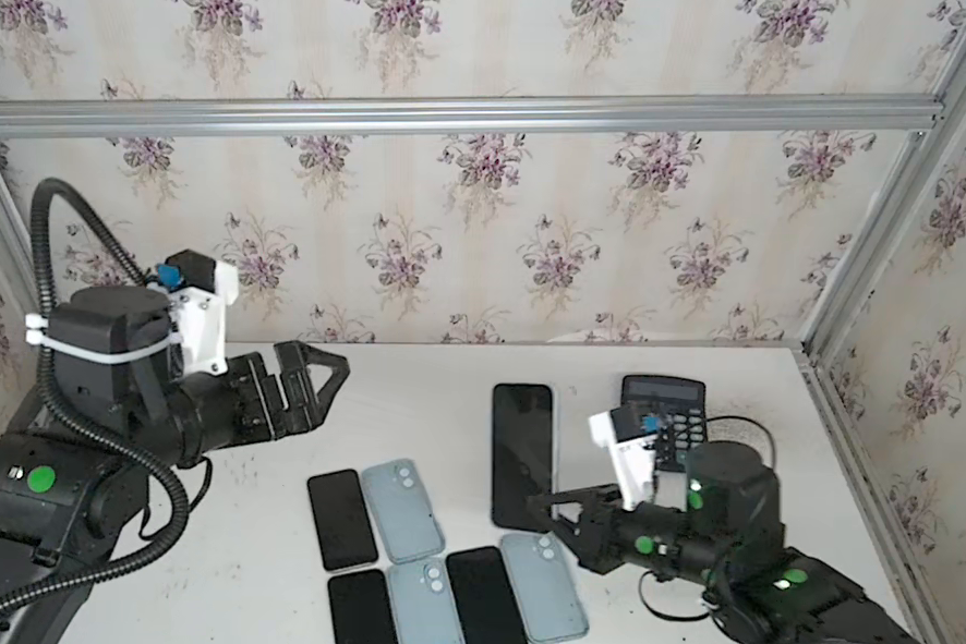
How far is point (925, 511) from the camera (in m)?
1.06
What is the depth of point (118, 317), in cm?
46.0
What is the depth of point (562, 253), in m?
1.19
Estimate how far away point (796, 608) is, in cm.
57.8
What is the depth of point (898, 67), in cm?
97.6
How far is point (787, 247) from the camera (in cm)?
117.1
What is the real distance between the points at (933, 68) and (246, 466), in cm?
100.0
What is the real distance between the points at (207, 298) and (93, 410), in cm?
14.2
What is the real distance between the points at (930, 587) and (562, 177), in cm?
72.9
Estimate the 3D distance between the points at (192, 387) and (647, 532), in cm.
39.4
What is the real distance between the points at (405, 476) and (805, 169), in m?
0.69
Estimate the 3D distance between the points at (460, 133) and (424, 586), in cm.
59.6
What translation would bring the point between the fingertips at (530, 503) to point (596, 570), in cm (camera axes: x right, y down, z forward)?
4.5, 4.8, -9.1
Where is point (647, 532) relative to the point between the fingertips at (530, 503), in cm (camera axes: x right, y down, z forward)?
8.7, 1.5, -9.4
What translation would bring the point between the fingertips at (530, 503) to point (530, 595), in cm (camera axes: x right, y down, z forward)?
2.4, 12.7, 17.5
